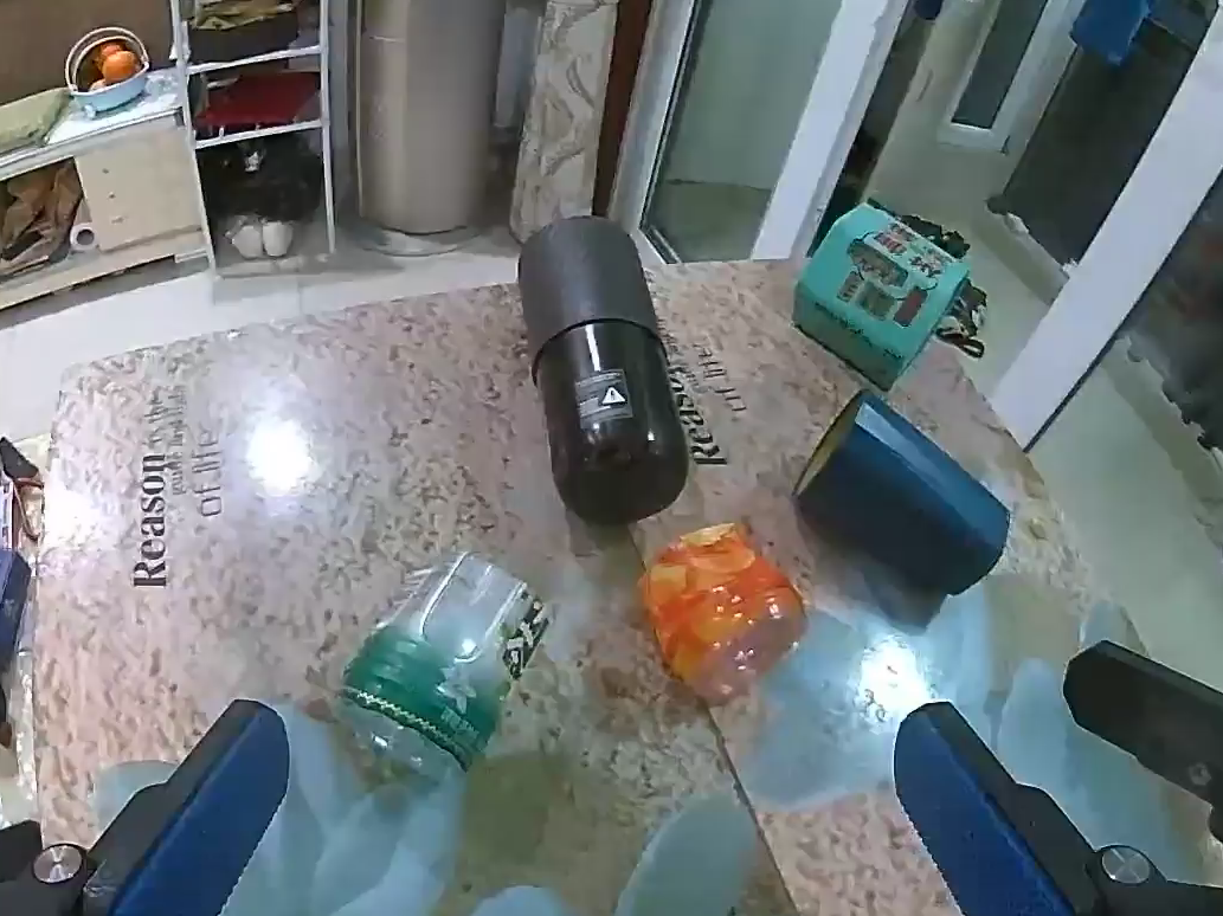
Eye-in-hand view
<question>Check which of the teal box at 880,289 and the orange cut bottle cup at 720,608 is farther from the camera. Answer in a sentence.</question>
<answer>When the teal box at 880,289 and the orange cut bottle cup at 720,608 are compared by camera distance, the farther is the teal box.</answer>
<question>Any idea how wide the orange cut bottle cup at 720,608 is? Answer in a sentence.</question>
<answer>The width of the orange cut bottle cup at 720,608 is 6.4cm.</answer>
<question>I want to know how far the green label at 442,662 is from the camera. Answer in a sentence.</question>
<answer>The green label at 442,662 lies at roughly 25.9cm from the camera.</answer>
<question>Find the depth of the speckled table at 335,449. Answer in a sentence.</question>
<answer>From the viewpoint of this photo, the speckled table at 335,449 is 38.2cm away.</answer>
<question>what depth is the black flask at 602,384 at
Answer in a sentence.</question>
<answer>The black flask at 602,384 sits 34.7cm from the camera.</answer>
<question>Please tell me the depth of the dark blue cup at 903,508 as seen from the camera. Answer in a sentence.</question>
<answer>The dark blue cup at 903,508 sits 35.7cm from the camera.</answer>
